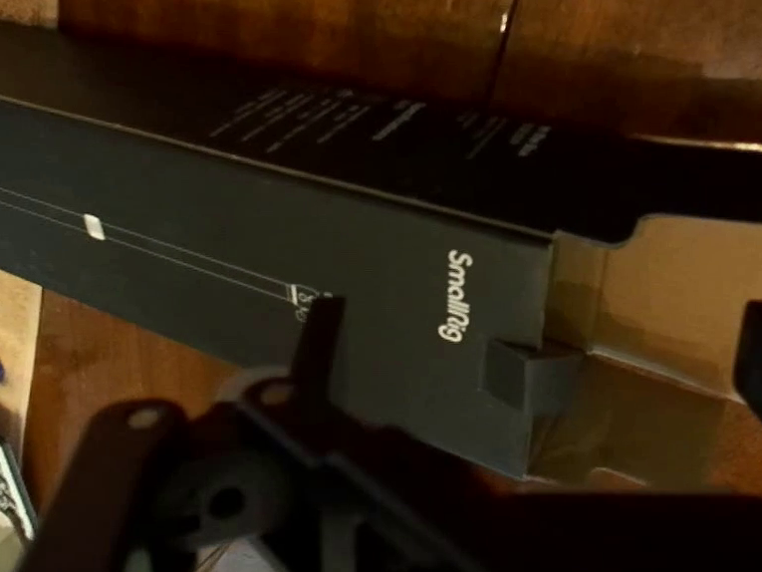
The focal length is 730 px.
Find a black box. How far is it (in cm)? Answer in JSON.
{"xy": [203, 189], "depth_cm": 22.3}
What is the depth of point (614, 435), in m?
0.232
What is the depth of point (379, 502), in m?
0.085
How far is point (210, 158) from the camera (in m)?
0.215
